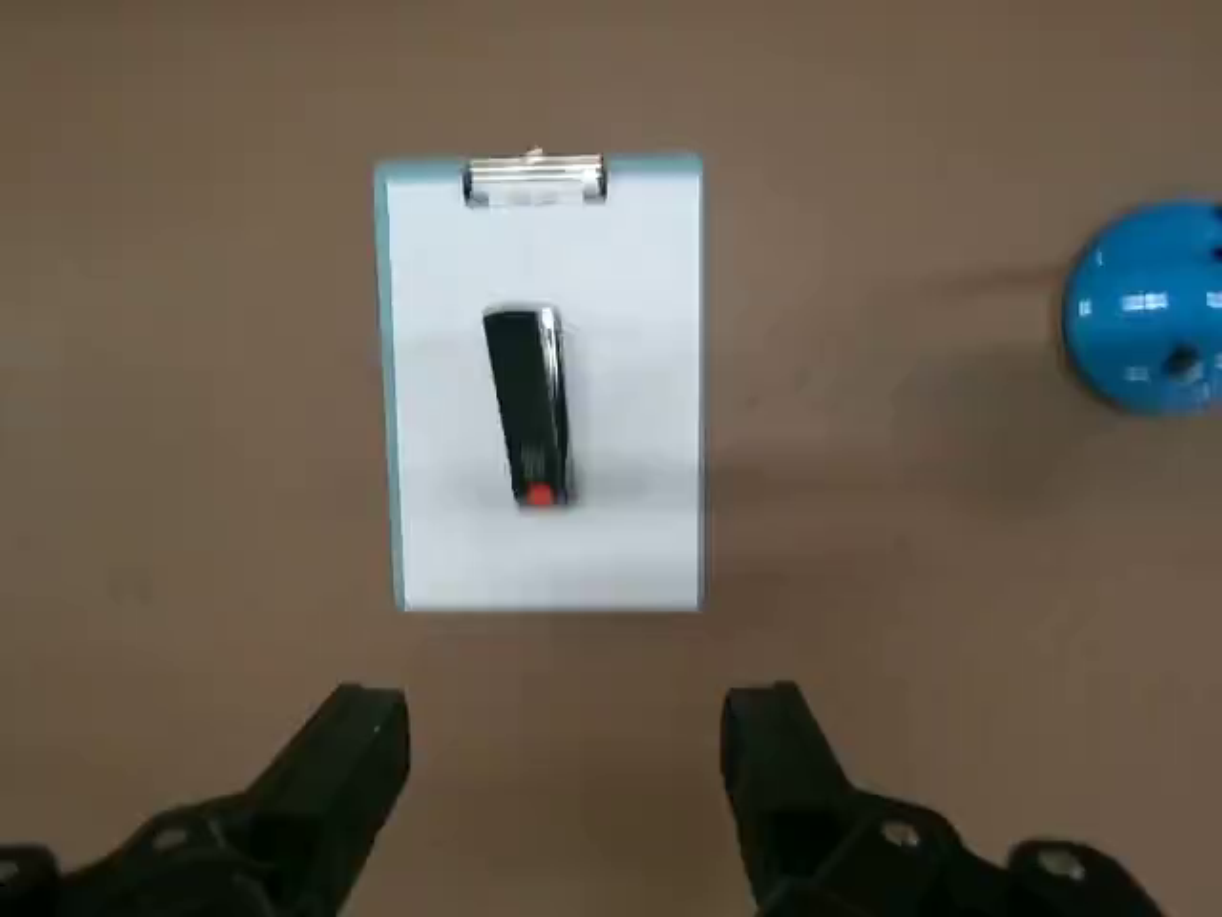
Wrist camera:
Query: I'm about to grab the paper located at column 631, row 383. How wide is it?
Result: The paper located at column 631, row 383: about 220 millimetres.
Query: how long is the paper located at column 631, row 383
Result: Roughly 311 millimetres at its longest.
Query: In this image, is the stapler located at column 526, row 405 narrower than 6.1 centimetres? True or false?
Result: true
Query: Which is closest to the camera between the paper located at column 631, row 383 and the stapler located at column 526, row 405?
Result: The stapler is in front.
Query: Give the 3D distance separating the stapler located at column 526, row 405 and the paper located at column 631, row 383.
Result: ~97 millimetres
